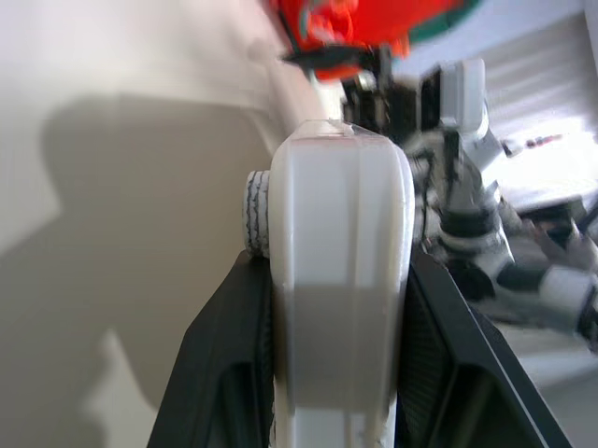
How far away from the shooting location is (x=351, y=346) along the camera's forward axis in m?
0.07

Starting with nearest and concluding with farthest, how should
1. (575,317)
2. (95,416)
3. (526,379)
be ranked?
(526,379)
(95,416)
(575,317)

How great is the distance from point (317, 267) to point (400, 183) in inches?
0.83

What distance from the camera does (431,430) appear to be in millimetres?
62

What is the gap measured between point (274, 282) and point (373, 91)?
0.26 metres

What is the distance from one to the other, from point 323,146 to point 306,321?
0.03m

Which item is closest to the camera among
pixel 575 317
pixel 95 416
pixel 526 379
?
pixel 526 379

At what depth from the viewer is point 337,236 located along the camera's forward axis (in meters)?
0.07

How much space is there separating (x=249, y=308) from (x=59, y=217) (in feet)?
0.21

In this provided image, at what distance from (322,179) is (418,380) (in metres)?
0.04

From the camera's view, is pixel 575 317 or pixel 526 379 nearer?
pixel 526 379

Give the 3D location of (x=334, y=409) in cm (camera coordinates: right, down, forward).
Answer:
(0.7, 3.7, 7.4)

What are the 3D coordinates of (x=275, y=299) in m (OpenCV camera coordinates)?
(-0.004, 0.014, 0.069)

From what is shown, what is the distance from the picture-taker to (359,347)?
6.9 cm

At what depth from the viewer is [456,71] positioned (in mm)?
255

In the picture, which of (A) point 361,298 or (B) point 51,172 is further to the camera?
(B) point 51,172

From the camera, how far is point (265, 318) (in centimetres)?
6.2

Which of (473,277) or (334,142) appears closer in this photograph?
(334,142)

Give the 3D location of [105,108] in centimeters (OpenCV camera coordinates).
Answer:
(-6.4, -3.9, 12.0)

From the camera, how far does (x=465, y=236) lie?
1.297ft

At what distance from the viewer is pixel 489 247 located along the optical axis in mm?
395

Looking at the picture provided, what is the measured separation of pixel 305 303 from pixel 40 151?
81 millimetres

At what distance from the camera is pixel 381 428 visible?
7.5cm
